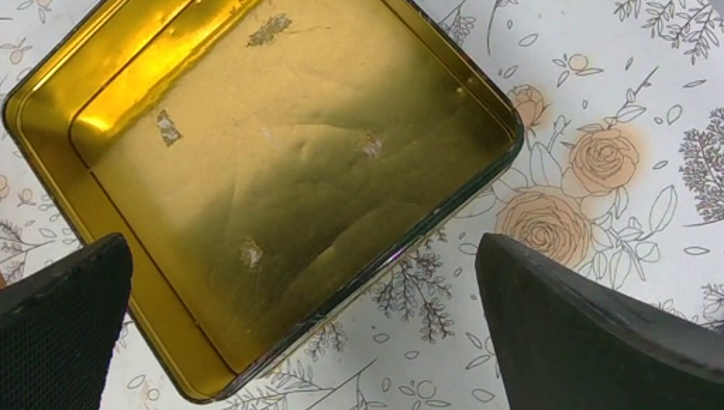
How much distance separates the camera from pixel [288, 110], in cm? Roughly 29.1 centimeters
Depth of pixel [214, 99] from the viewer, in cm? Roughly 29.9 centimeters
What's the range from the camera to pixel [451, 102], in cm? Roughly 27.7 centimeters
